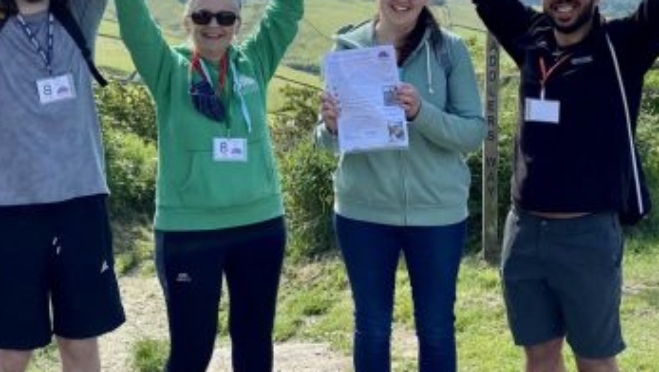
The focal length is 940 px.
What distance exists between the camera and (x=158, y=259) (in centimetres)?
387

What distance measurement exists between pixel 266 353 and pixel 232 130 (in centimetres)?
100

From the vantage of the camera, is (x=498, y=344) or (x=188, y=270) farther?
(x=498, y=344)

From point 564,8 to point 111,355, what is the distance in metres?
5.15

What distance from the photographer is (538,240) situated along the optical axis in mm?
3995

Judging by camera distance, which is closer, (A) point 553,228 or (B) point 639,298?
(A) point 553,228

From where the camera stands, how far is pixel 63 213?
3641 millimetres

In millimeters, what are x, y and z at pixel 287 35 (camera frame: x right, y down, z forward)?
(-187, -673, 4145)

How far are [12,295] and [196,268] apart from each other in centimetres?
73

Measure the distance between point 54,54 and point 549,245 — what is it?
216 centimetres

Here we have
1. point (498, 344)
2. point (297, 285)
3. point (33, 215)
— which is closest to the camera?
point (33, 215)

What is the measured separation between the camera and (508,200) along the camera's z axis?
991 centimetres

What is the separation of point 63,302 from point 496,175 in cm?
607

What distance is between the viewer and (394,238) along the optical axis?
4.08m

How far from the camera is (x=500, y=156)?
10.1 metres

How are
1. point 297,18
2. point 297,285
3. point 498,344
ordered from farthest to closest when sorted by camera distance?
point 297,285 > point 498,344 > point 297,18

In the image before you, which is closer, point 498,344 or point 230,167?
point 230,167

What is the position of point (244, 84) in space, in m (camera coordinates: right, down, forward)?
(-0.36, -0.43, 3.95)

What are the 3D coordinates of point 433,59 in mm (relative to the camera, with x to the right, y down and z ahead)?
(455, -554, 4114)

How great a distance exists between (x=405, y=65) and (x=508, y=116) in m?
6.69

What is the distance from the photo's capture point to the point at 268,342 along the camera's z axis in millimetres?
4107

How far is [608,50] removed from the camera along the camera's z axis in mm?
3864

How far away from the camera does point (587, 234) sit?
3912 mm
